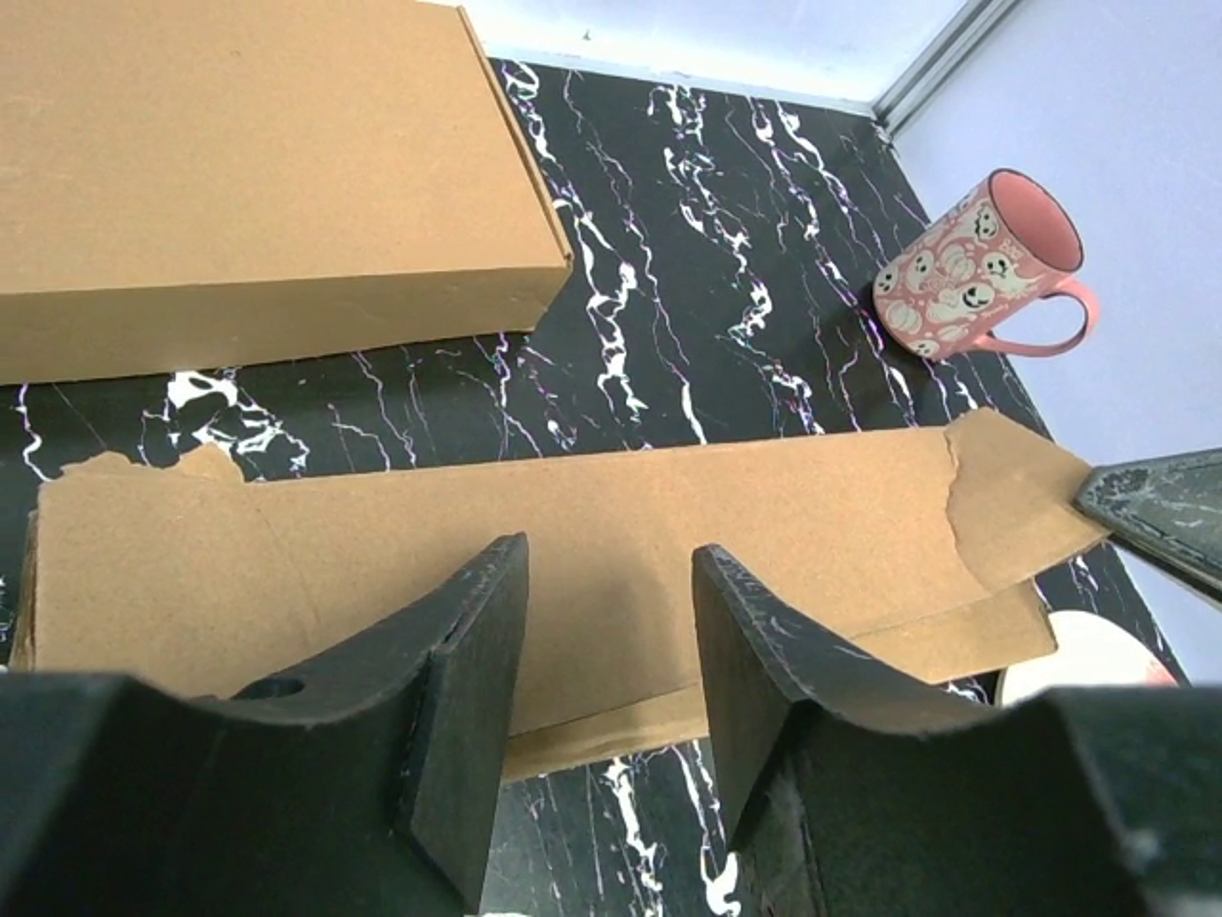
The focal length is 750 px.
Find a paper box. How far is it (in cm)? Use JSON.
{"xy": [188, 577], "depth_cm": 13.6}
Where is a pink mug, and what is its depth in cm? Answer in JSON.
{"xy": [1003, 253], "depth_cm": 48.3}
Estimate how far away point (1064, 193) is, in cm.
64.0
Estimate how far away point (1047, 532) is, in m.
0.209
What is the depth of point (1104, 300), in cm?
62.4
